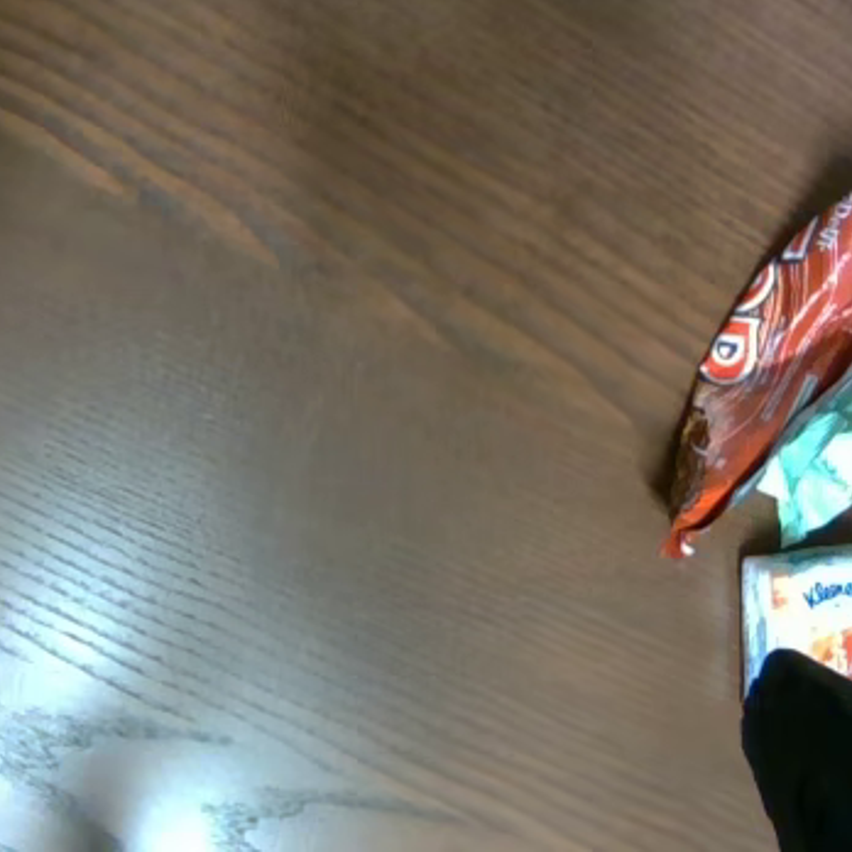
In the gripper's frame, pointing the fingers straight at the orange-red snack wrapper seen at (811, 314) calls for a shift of 176mm right and 30mm down.
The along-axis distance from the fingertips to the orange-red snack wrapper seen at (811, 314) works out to 226mm.
